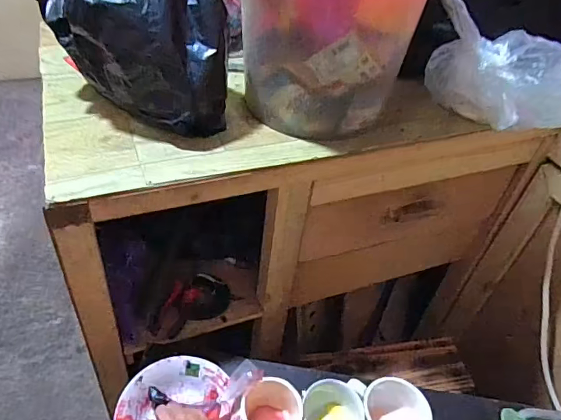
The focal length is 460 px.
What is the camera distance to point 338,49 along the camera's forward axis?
1.761 ft

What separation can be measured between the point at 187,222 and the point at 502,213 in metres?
0.590

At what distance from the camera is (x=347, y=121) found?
0.618 m

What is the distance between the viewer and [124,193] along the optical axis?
528mm

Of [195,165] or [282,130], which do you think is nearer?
[195,165]

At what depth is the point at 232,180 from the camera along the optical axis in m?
0.574

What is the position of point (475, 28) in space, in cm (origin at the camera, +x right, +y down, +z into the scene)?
(26.0, -24.4, 61.7)

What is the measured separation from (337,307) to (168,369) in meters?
0.436

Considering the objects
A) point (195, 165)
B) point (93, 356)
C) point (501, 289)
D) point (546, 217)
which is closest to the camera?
point (195, 165)

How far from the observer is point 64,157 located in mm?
549

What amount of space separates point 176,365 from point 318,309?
40.9cm

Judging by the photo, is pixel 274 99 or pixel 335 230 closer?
pixel 274 99

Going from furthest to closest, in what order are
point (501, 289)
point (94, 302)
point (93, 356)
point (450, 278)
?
point (450, 278) > point (501, 289) > point (93, 356) > point (94, 302)

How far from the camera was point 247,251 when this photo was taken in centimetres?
87.3

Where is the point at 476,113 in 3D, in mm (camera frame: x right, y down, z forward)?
(271, -135, 643)

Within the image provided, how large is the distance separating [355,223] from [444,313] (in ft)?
1.552

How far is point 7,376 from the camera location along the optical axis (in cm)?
132.7

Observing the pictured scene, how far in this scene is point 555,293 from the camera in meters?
0.849

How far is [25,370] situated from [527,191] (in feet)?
4.580

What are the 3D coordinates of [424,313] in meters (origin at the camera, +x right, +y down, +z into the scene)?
(0.343, 0.247, 1.121)

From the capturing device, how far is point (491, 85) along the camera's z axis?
60.6cm

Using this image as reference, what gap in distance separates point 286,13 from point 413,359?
62.2cm

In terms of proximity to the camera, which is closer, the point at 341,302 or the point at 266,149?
the point at 266,149
